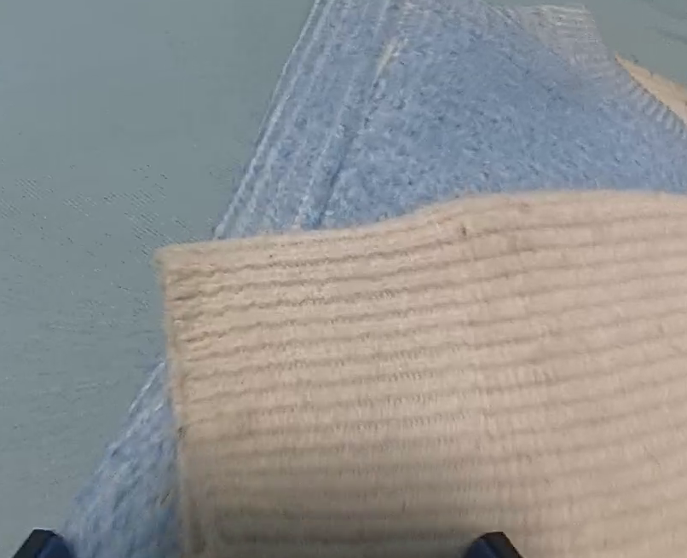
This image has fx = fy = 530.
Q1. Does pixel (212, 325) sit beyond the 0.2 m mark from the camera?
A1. no

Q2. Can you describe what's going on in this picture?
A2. A beige ribbed piece of fabric lies over a light blue textured fabric on a plain grey-green surface. Another bit of beige shows at the upper right edge. Two dark tips, likely the gripper's fingers, poke in at the bottom of the view.

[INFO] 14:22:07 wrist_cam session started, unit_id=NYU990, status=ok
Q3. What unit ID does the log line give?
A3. The unit ID is NYU990.

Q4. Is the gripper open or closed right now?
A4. It looks open, with its two dark fingertips apart.

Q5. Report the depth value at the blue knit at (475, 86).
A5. 0.220 m

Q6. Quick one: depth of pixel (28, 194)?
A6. 0.179 m

